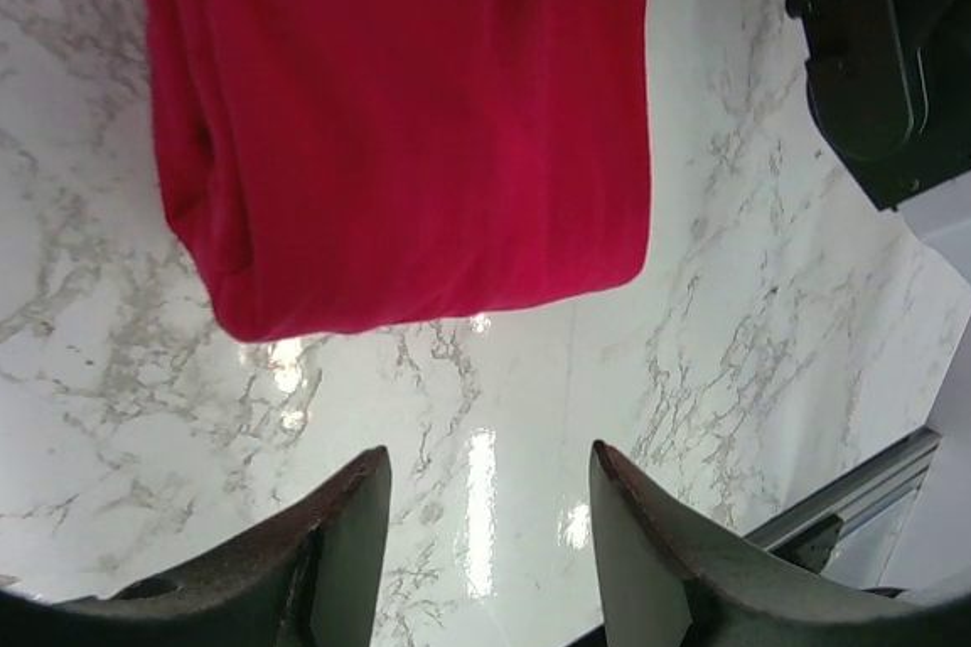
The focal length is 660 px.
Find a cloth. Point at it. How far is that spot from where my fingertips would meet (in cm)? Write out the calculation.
Where the fingertips would meet: pixel (485, 456), depth ≈ 14.9 cm
Cloth: pixel (403, 144), depth ≈ 15.5 cm
Ahead = object depth - fingertip depth = 15.5 - 14.9 = 0.6 cm
Right of the fingertips ≈ -1.9 cm
Down from the fingertips ≈ -7.3 cm
Distance = sqrt(ahead^2 + right^2 + down^2) = sqrt(0.6^2 + (-1.9)^2 + (-7.3)^2) = 7.6 cm
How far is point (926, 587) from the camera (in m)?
0.800
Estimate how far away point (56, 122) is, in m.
0.168
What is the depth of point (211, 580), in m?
0.074
